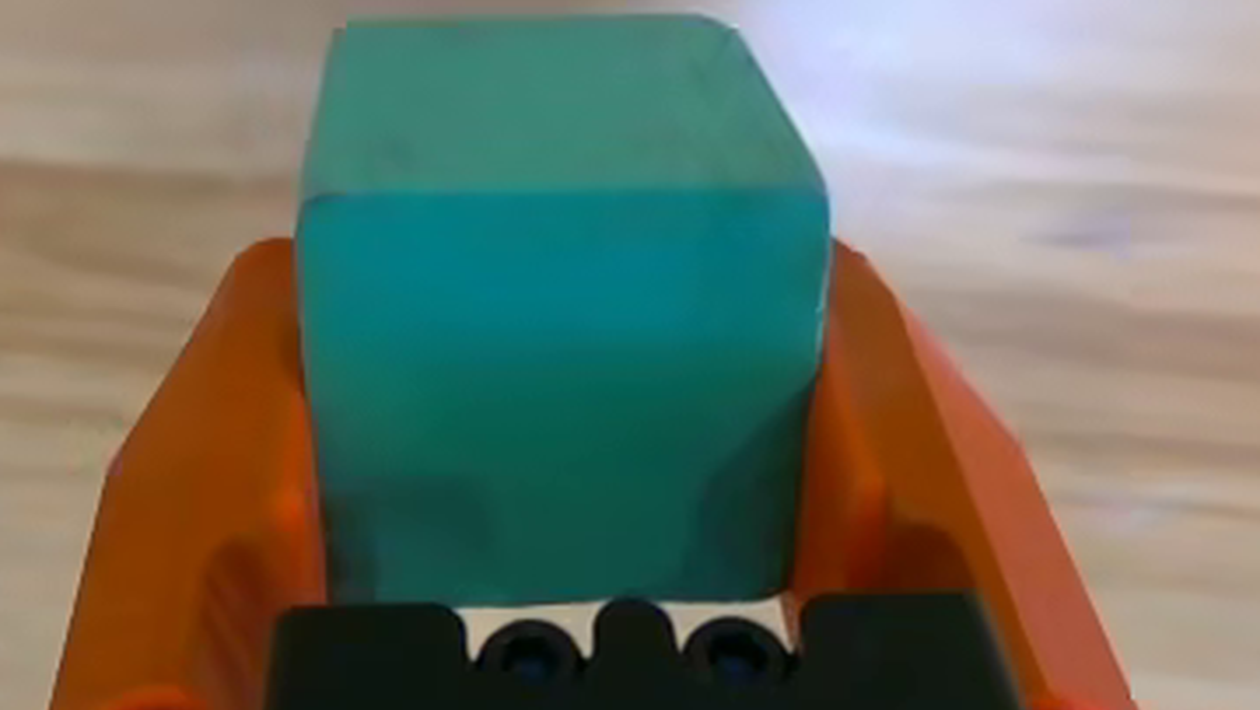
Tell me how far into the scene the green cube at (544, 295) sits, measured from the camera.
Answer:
Maybe 11 centimeters.
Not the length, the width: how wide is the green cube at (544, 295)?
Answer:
4 centimeters
